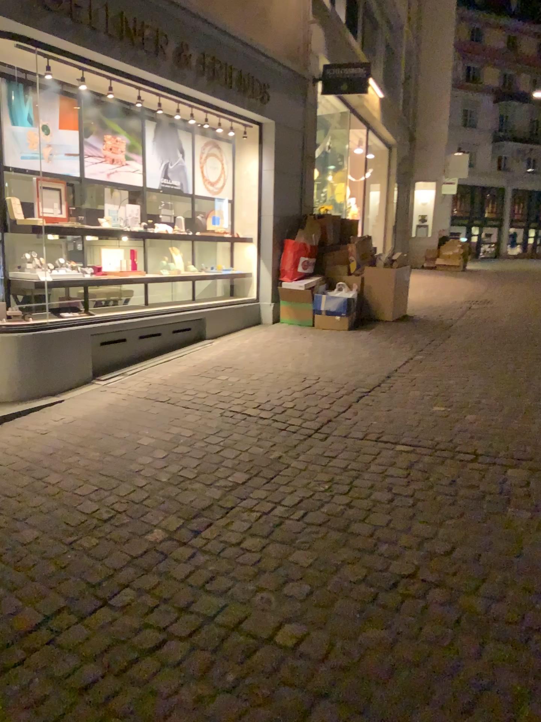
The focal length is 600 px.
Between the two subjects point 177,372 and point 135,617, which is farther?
point 177,372

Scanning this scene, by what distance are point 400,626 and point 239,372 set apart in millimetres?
3109

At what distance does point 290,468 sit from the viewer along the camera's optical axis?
319 cm

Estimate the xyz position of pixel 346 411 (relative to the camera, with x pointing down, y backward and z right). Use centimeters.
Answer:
(39, -399, 52)

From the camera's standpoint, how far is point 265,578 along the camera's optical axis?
2234 millimetres

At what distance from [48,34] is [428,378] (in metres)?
3.59

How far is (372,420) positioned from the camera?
12.5 ft

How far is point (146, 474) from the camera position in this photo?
10.4 feet

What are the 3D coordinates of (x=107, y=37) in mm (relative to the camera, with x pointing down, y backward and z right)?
(-2299, -4332, -1180)

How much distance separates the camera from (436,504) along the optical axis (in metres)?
2.66

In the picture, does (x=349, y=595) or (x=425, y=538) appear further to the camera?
(x=425, y=538)

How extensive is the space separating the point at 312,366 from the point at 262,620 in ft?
10.2

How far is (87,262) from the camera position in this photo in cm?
492

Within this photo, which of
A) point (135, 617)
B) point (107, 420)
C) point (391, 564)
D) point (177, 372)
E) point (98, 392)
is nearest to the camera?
point (135, 617)

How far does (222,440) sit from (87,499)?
36.9 inches

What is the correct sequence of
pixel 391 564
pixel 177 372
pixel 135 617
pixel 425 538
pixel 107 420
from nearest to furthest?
pixel 135 617 → pixel 391 564 → pixel 425 538 → pixel 107 420 → pixel 177 372

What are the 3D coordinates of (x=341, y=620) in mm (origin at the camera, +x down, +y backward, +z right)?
(882, -1965, 236)

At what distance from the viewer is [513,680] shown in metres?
1.65

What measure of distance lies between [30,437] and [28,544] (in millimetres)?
1212

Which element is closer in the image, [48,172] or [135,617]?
[135,617]

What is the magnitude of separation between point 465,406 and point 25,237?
3439 mm

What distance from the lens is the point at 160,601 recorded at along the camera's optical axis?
2.16 m

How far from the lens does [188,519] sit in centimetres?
272
